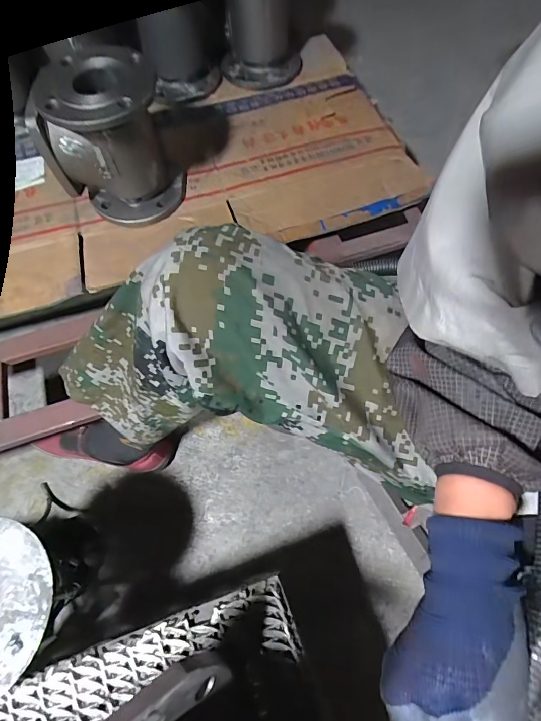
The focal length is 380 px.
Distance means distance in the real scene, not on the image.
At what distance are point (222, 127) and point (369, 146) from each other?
296 mm

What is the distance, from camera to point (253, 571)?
592mm

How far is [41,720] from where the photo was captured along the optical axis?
363 millimetres

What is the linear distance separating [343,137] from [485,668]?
0.84 metres

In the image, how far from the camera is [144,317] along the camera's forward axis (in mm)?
332

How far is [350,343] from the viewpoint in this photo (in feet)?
1.03

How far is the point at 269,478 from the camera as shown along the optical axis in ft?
2.13

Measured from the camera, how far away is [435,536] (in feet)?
0.77

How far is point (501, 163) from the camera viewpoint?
7.11 inches

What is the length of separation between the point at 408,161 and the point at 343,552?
0.72 meters

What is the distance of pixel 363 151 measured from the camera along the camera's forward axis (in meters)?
0.77

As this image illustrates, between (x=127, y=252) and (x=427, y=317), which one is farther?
(x=127, y=252)

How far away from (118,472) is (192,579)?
21.0cm

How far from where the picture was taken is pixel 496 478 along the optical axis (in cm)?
23.5

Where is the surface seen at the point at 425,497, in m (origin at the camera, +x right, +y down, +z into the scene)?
(0.153, 0.135, 0.377)

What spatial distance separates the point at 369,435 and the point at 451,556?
0.12 metres

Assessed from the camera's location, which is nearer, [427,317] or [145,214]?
[427,317]

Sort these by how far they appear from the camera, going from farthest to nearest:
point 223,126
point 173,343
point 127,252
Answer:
point 223,126 > point 127,252 > point 173,343

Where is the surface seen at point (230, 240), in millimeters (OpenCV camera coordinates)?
(-32, -96, 305)

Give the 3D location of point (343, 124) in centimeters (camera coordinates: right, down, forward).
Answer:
(15.1, -49.1, 79.3)

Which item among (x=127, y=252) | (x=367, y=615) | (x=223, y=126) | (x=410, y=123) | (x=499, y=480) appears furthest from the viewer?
(x=410, y=123)

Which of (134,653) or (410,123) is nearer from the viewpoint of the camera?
(134,653)

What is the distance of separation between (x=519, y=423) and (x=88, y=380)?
0.44 metres
